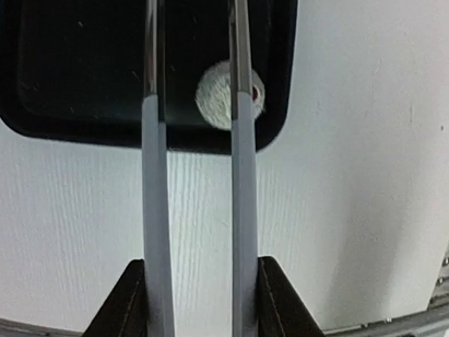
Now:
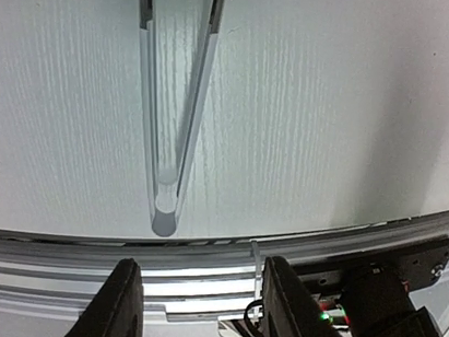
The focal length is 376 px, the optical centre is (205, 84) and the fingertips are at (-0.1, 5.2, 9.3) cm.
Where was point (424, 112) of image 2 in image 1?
[385, 241]
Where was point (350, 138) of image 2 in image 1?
[326, 263]
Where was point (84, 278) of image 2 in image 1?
out of view
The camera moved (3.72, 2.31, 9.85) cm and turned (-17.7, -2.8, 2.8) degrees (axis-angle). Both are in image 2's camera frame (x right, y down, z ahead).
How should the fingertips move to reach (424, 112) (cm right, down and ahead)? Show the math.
Same point in image 1: (385, 241)
Lens distortion: too large to triangulate
Depth by eye ~ 26.2 cm
Right of the camera ~ 17.3 cm
Down from the camera ~ 2.1 cm
Offset = (right, down, depth) - fingertips = (17.3, 2.1, 26.2) - (-0.1, 5.2, 9.3) = (17.4, -3.1, 16.9) cm
Between the fingers? no
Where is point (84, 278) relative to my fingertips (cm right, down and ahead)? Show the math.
Same point in image 1: out of view, so can't triangulate
Depth by eye ~ 30.1 cm
Right of the camera ~ -11.0 cm
Down from the camera ~ 17.7 cm
Offset = (right, down, depth) - fingertips = (-11.0, 17.7, 30.1) - (-0.1, 5.2, 9.3) = (-10.9, 12.5, 20.8) cm
Between the fingers? no
